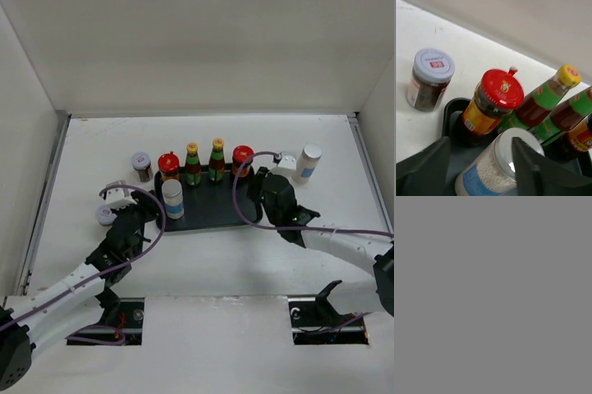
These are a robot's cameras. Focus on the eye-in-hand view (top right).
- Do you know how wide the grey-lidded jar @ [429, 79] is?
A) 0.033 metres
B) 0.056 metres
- B)
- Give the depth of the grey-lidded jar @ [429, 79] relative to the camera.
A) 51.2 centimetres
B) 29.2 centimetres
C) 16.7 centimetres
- B)
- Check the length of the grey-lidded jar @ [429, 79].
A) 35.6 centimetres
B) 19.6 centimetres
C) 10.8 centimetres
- C)
